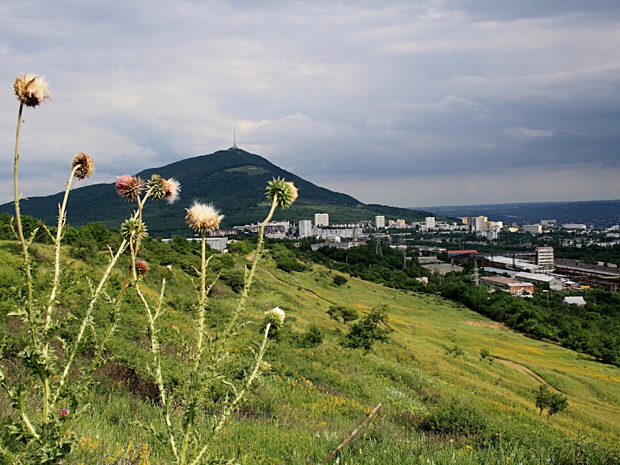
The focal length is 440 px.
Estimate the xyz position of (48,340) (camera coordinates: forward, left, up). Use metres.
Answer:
(2.12, 1.28, -0.53)

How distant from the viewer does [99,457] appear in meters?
3.45

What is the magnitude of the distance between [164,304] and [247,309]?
24.1ft

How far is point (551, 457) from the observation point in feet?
21.0

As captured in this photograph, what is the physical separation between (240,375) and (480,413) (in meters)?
5.47

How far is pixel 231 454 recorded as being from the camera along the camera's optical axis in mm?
4855

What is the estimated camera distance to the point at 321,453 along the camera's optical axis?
5.05m

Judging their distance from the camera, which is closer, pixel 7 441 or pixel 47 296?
pixel 47 296

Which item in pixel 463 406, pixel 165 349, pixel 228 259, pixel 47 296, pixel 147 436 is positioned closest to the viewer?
pixel 47 296

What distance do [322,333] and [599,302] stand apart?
79.0 meters

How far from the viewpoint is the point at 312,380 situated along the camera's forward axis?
1153 centimetres

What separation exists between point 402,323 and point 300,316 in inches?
706

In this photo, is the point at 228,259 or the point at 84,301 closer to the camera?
the point at 84,301

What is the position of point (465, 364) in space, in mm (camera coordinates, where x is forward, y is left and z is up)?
(26556, -9254, -7862)

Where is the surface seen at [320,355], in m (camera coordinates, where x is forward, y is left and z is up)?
(15.40, -0.35, -4.27)

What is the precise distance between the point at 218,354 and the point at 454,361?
27.6 metres

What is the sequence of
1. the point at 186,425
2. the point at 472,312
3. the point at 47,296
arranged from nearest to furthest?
the point at 186,425 < the point at 47,296 < the point at 472,312

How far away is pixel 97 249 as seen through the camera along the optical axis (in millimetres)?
27931

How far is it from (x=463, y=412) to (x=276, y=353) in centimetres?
616

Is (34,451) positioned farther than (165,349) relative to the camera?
No

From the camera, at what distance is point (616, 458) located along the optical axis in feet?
21.1

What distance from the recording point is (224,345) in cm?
210

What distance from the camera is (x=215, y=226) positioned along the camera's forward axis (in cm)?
241
